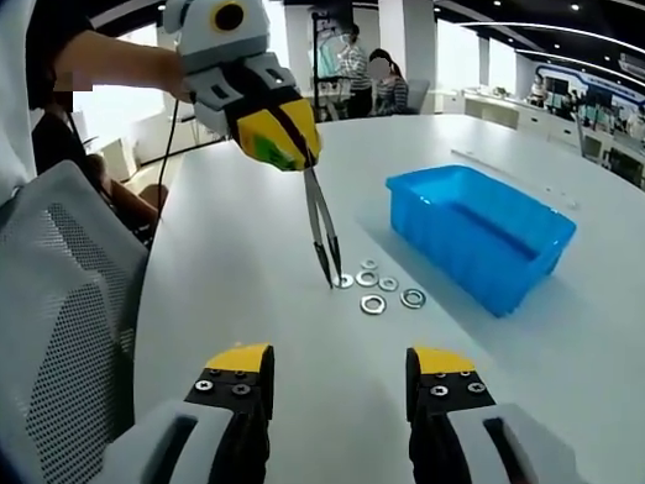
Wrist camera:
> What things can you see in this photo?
There are metal washers, a blue plastic bin, tweezers held by a gripper, a table, a mesh chair and some people in the background.
> Point (413, 195) or point (141, 126): which one is nearer the camera?
point (413, 195)
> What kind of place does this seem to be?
It looks like a bright, open office or lab with a large white table.
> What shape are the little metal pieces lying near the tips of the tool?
Flat round rings
> Estimate the distance from the camera to the thin metal tweezers at (314, 198). Report lengths in cm. Leave out the unit.
16
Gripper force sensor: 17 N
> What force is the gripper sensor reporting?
The gripper force sensor reads 17 N.
